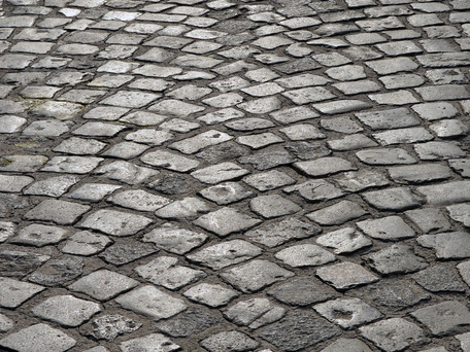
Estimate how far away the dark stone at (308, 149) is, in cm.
421.5
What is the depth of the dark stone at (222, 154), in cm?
419.9
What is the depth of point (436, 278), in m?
3.408
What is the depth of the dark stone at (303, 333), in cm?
317.8
